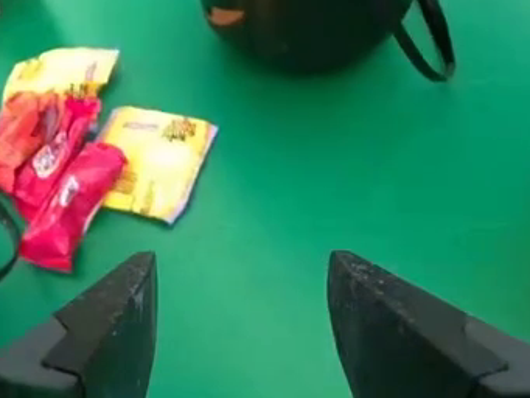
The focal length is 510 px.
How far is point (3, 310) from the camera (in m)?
0.296
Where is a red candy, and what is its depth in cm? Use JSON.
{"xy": [59, 224], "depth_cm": 29.7}
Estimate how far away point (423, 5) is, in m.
0.380
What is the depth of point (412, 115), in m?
0.332
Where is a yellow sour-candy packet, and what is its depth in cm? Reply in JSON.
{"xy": [162, 140], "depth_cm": 33.7}
